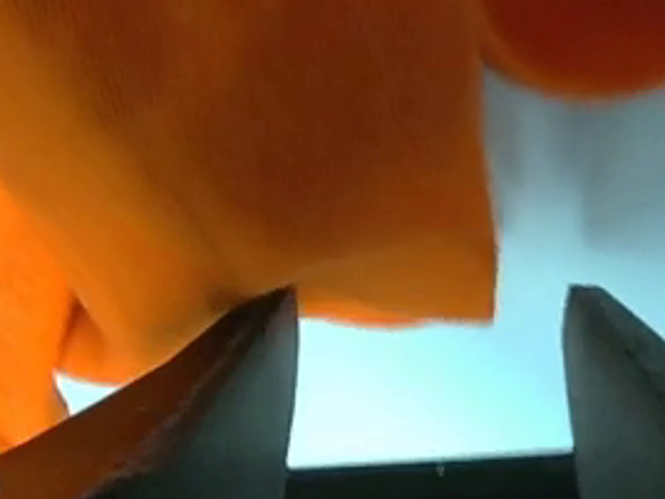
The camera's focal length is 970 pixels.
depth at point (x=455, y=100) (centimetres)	12.6
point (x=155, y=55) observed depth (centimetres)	11.9
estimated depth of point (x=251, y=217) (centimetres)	13.4
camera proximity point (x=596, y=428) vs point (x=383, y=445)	point (x=596, y=428)
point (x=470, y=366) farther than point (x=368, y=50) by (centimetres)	7.5
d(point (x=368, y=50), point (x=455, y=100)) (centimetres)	1.4
